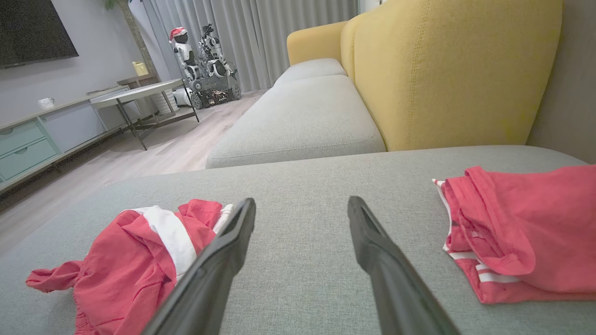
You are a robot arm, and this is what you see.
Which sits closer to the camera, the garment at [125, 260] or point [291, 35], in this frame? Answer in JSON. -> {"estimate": "garment at [125, 260]"}
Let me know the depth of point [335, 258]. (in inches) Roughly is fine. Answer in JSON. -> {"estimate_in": 10}
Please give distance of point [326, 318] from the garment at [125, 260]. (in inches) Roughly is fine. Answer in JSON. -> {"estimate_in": 9}
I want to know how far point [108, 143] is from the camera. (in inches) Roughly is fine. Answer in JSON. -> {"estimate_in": 98}
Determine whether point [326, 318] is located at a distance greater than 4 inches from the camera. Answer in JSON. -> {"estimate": true}
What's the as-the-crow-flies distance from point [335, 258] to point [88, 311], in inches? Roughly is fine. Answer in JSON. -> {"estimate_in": 10}
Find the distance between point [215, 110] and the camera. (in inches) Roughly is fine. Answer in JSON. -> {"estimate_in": 118}
